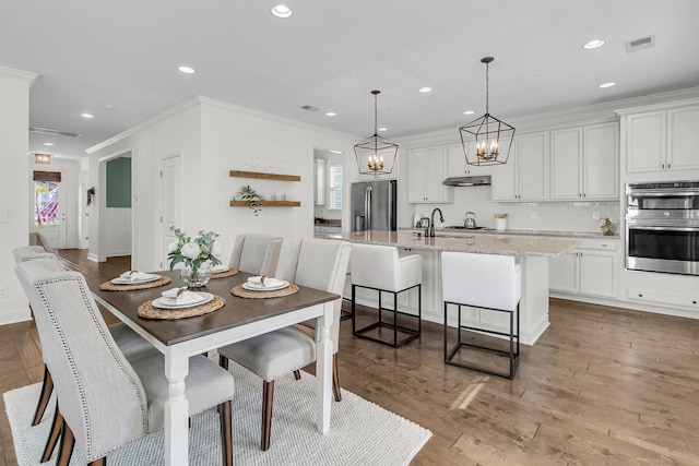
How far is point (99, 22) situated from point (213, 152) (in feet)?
6.45

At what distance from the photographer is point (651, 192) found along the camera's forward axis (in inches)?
161

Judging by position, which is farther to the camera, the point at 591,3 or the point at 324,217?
the point at 324,217

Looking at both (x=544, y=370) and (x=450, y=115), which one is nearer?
(x=544, y=370)

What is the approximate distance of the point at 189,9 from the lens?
2568 millimetres

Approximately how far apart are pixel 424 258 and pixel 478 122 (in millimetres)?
3009

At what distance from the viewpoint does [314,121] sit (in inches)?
220

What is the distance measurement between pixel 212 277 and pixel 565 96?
4.49 m

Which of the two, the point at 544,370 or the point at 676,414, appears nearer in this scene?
the point at 676,414

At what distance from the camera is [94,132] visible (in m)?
6.44

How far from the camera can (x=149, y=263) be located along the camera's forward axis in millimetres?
5688

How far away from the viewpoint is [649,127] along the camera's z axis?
13.5ft

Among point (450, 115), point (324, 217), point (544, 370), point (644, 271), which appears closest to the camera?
point (544, 370)

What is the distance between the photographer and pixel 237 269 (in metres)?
3.03

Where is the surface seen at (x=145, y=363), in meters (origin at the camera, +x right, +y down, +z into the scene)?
(-0.91, 0.59, 1.62)

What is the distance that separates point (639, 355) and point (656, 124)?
2692mm

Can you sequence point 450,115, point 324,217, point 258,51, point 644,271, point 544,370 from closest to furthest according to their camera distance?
point 544,370 < point 258,51 < point 644,271 < point 450,115 < point 324,217

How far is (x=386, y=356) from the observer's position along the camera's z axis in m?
2.94

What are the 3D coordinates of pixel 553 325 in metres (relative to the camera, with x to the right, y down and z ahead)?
(2.08, 0.95, 3.71)

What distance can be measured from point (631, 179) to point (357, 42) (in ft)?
11.7

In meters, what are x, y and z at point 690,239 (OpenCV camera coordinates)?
(3.65, 0.07, 3.88)

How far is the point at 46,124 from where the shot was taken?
591cm

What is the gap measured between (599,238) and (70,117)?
755 centimetres
